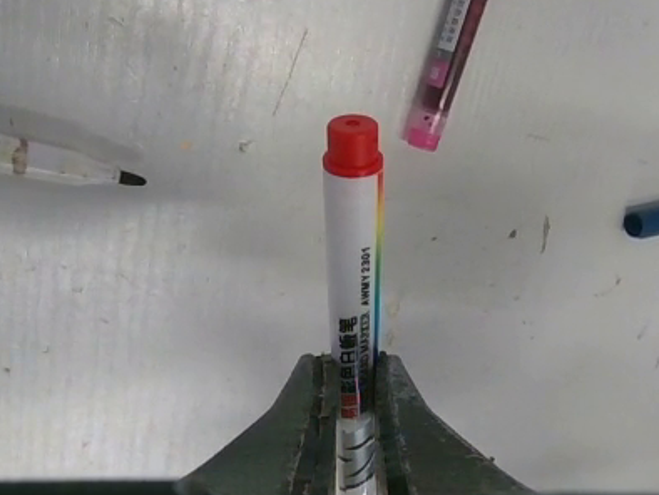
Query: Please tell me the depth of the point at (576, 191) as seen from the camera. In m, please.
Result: 0.247m
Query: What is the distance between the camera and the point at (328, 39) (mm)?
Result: 182mm
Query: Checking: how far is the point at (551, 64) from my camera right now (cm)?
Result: 21.8cm
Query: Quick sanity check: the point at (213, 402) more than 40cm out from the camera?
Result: No
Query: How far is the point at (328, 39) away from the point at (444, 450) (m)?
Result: 0.128m
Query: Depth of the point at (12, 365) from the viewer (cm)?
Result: 18.0cm
